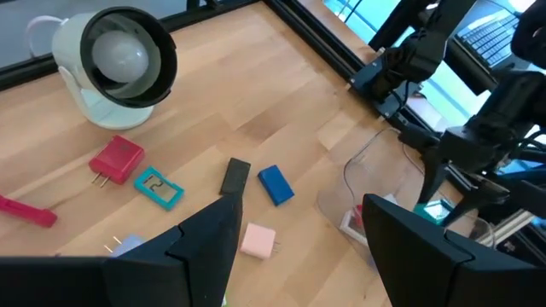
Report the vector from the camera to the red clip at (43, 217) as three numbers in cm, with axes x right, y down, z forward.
(-27.8, 7.3, 32.7)

